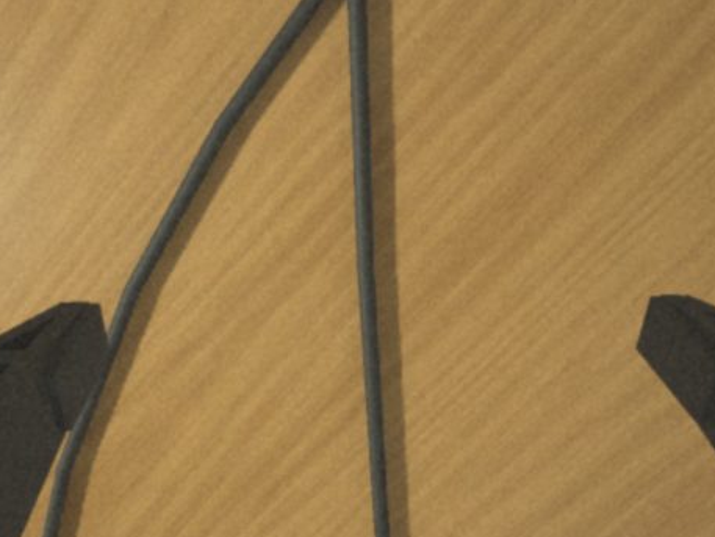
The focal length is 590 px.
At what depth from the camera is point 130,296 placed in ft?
0.649

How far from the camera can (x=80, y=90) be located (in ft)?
0.606

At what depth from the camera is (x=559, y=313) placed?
20.2 cm

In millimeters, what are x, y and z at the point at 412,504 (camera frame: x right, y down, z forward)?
(20, 88, 224)

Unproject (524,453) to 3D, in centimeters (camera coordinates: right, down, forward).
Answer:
(6.0, 6.6, 21.7)

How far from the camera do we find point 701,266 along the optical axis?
0.197m

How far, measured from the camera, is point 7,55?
0.597 ft

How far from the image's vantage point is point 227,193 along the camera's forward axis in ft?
0.633

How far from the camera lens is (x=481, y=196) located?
0.629ft

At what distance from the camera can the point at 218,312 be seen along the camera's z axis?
0.205m

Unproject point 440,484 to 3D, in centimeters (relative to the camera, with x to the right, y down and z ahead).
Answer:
(3.0, 7.9, 22.1)

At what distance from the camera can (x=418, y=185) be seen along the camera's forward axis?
19.1 centimetres
